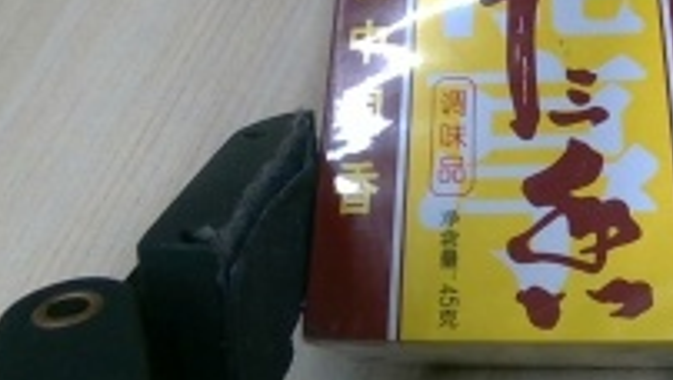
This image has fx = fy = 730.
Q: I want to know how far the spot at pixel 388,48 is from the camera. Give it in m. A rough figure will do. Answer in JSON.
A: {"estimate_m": 0.09}
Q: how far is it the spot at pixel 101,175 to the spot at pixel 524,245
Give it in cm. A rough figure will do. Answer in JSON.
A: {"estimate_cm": 8}
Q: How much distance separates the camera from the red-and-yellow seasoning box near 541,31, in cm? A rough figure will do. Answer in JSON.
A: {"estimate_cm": 8}
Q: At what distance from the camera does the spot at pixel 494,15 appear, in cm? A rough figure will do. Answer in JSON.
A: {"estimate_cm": 9}
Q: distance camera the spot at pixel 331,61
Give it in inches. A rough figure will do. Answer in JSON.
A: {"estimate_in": 4}
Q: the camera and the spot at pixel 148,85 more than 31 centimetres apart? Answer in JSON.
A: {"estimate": false}
